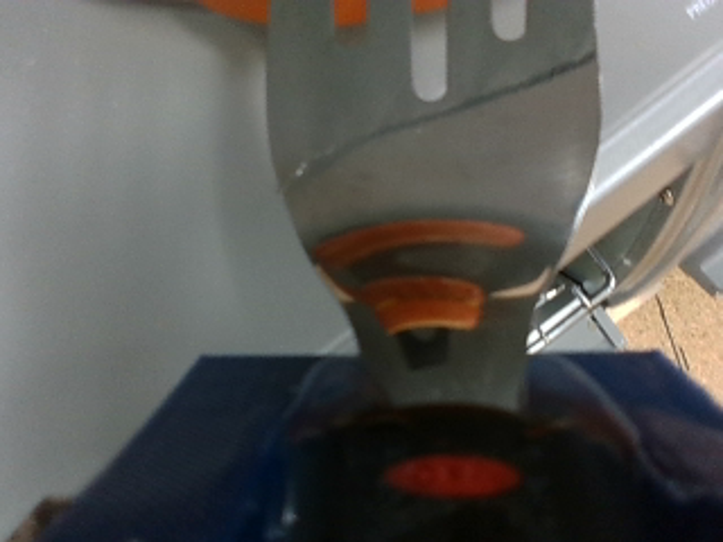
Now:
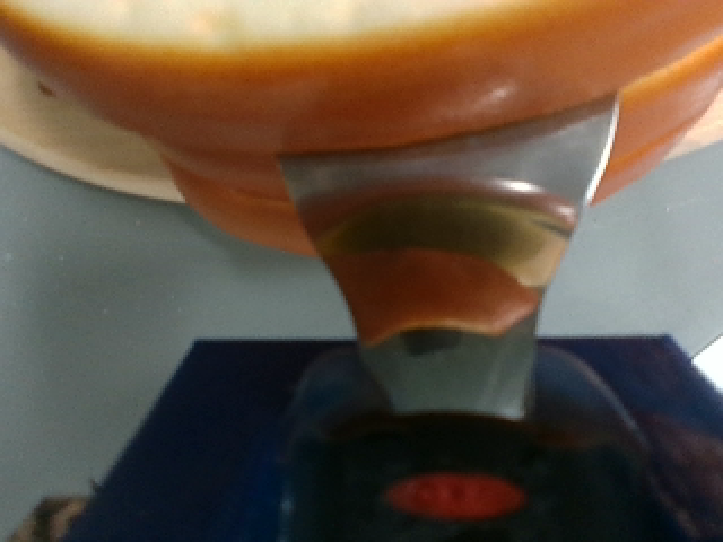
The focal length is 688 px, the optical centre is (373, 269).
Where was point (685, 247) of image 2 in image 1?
[610, 35]
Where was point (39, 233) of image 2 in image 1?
[57, 44]
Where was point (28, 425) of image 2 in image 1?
[53, 198]
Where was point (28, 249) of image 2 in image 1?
[48, 57]
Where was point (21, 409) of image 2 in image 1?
[47, 185]
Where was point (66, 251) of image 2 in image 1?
[80, 58]
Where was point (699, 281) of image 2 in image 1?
[622, 63]
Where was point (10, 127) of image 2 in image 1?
out of view
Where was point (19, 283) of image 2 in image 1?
[41, 85]
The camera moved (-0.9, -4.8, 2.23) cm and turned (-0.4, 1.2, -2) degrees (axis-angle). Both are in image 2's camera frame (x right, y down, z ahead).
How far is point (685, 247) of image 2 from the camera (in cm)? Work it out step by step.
Match in image 1: (610, 35)
Lens distortion: small
Without the rotation = (610, 35) rotated by (0.4, -1.2, 2) degrees = (603, 39)
Disparity in y = 39 − 247 = -208 px
Pixels from centre = 39 − 269 = -230 px
Depth = (focal length × move down − pixels from centre × move ahead) / disparity = (688 × (-4.8) − (-230) × 2.23) / (-208) = (-3302.4 − (-512.9)) / (-208) = -2789.5 / (-208) = 13.4 cm
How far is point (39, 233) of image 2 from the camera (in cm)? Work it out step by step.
Match in image 1: (57, 44)
Lens distortion: small
Without the rotation = (57, 44) rotated by (0.4, -1.2, 2) degrees = (47, 25)
Disparity in y = 25 − 233 = -208 px
Pixels from centre = 25 − 269 = -244 px
Depth = (focal length × move down − pixels from centre × move ahead) / disparity = (688 × (-4.8) − (-244) × 2.23) / (-208) = (-3302.4 − (-544.12)) / (-208) = -2758.28 / (-208) = 13.3 cm
